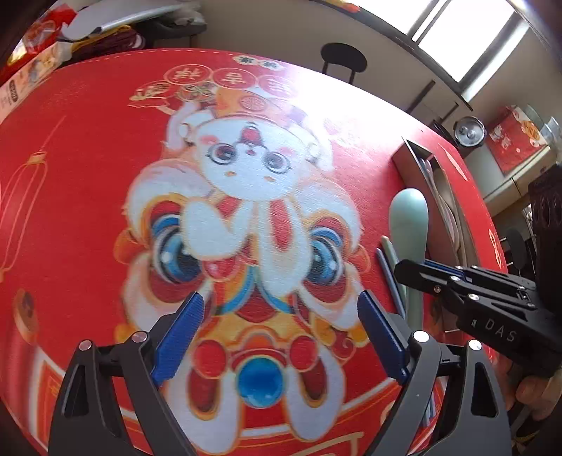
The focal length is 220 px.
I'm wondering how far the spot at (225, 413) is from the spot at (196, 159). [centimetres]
20.6cm
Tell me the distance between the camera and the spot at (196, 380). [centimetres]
10.9cm
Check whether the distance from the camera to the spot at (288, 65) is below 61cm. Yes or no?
yes
